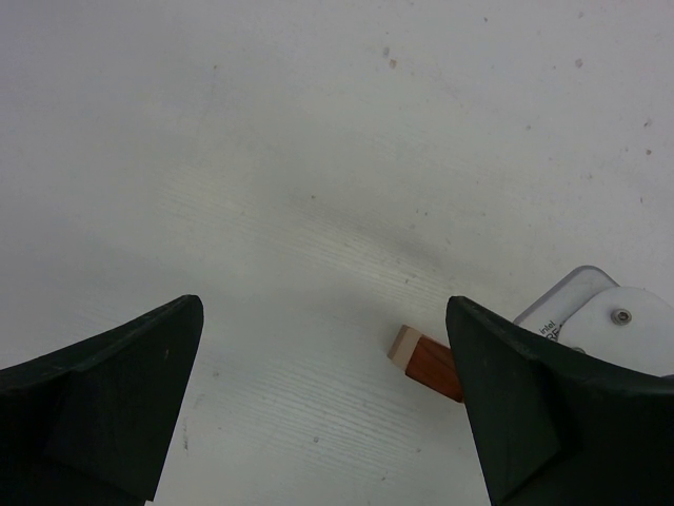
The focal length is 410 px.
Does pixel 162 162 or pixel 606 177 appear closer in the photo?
pixel 162 162

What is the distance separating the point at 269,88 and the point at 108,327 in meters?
0.218

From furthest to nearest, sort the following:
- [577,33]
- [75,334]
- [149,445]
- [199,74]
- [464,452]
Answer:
[577,33] → [464,452] → [199,74] → [75,334] → [149,445]

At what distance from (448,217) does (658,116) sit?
245 mm

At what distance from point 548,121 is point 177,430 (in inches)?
15.98

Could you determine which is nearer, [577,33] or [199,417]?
[199,417]

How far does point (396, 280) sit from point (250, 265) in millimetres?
119

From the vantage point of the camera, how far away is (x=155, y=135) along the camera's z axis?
1.008 ft

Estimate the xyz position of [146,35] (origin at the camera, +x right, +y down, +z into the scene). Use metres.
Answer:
(-0.150, -0.168, 0.309)

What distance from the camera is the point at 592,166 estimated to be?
0.380 metres

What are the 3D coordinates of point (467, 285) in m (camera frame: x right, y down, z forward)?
(0.106, 0.025, 0.352)

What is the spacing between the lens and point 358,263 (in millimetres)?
333

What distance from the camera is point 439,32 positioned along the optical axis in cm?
35.4

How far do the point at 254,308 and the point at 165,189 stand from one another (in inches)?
4.40

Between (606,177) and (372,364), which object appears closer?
(372,364)

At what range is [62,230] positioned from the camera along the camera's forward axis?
0.961ft

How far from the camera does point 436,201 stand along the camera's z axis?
349 mm

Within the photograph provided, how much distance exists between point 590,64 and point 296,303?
350mm

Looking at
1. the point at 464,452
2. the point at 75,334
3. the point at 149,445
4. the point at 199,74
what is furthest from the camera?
the point at 464,452

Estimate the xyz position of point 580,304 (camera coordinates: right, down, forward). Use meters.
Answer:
(0.087, 0.017, 0.149)

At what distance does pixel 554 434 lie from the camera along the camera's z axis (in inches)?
3.07

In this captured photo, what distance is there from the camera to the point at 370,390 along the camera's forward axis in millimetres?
332

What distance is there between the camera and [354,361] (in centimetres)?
33.0
